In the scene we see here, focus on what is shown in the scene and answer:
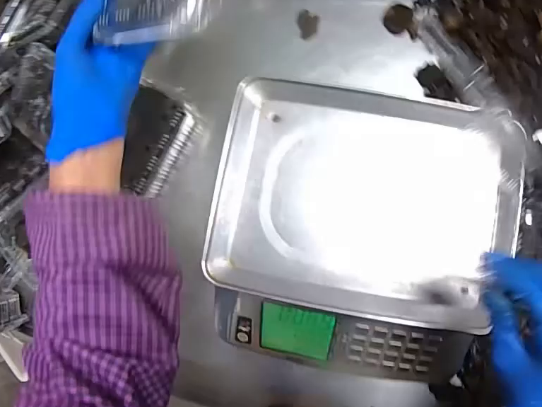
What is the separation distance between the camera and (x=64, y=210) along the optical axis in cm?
30.0

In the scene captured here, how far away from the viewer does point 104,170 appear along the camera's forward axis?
0.34 m

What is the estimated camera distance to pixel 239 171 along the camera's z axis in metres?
0.48

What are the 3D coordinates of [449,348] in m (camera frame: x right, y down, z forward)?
(0.208, 0.174, 0.463)

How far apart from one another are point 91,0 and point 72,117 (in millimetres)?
98

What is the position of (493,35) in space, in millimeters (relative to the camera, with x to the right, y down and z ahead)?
(307, -233, 513)

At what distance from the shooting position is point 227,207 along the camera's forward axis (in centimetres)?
47.7

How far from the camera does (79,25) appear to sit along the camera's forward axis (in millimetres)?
306

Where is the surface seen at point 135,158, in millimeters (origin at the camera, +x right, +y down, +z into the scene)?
(-184, -60, 566)

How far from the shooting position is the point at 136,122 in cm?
57.3

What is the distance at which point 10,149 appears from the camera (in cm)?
59.4

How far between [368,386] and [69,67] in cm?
51.5

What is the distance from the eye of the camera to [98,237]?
1.030 ft

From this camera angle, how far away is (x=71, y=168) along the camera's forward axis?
1.052 feet

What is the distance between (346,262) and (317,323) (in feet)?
0.32
